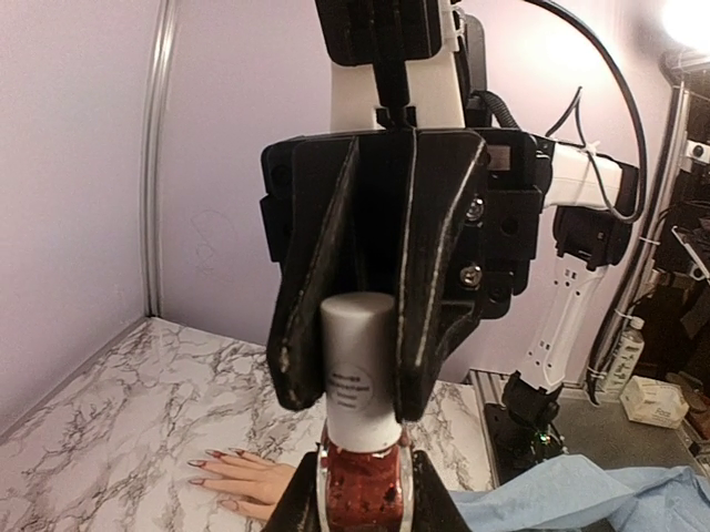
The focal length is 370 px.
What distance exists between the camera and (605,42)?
501 millimetres

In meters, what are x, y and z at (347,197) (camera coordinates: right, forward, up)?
(-0.003, 0.089, 0.018)

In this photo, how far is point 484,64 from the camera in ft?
0.636

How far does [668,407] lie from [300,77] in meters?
0.998

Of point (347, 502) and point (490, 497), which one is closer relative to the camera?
point (347, 502)

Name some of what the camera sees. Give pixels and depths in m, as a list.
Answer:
- red polish bottle (366, 492): 0.068 m

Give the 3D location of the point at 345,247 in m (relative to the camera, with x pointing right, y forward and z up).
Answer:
(-0.004, 0.084, 0.006)

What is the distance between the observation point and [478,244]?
0.117m

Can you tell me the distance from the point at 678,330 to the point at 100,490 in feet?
5.569

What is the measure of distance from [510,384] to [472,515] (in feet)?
0.685

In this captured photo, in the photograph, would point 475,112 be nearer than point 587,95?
Yes

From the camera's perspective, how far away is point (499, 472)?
1.581 feet

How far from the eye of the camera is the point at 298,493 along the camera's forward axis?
6.9 centimetres

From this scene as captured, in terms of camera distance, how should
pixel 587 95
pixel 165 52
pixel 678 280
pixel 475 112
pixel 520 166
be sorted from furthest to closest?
1. pixel 678 280
2. pixel 165 52
3. pixel 587 95
4. pixel 475 112
5. pixel 520 166

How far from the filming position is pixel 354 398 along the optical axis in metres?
0.068

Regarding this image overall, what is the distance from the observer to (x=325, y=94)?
0.605m

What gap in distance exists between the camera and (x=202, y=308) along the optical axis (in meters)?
0.776

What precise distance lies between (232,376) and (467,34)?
2.020 feet
